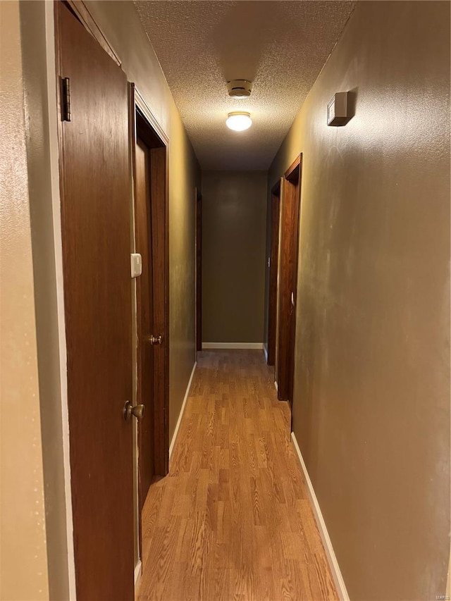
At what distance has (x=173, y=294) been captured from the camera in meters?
2.80

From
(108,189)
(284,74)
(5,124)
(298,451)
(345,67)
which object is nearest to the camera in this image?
(5,124)

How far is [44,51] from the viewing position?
846 millimetres

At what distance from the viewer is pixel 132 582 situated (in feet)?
4.98

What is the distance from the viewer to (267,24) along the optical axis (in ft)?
5.57

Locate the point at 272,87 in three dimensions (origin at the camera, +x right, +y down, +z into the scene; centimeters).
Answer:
(28, -129, 243)

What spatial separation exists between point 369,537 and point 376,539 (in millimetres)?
72

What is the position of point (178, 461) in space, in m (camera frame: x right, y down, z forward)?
(-0.32, 1.10, 2.75)

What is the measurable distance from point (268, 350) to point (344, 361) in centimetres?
323

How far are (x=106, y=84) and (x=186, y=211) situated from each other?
239 cm

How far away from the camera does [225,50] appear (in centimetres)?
194

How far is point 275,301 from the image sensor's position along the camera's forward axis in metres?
4.61

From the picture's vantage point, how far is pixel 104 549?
3.94ft

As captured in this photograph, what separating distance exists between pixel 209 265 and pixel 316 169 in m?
3.23

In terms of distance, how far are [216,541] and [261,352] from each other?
353cm

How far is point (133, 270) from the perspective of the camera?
5.32 feet

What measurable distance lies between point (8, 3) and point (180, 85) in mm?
1808

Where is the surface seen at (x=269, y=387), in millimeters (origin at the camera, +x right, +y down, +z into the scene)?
(457, 907, 4184)

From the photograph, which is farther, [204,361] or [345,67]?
[204,361]

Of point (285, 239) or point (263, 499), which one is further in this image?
point (285, 239)

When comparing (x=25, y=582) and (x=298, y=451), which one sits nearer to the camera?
(x=25, y=582)

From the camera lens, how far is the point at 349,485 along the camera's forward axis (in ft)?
5.25

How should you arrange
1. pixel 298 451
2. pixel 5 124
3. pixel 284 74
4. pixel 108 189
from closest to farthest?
pixel 5 124 < pixel 108 189 < pixel 284 74 < pixel 298 451
